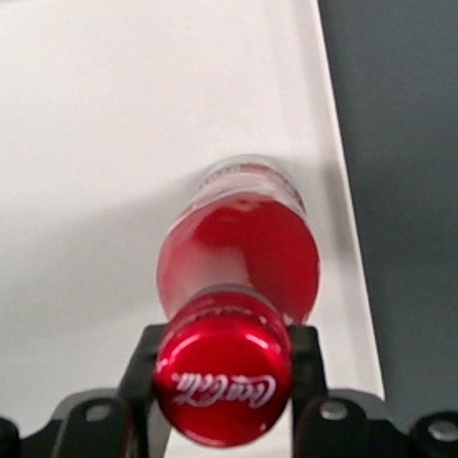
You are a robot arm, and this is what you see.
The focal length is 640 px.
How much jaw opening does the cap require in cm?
From the image, the width of the cap is estimated at 2.6cm.
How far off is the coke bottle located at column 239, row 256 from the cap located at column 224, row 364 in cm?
A string stretched from the cap located at column 224, row 364 to the coke bottle located at column 239, row 256 would measure 5.0cm.
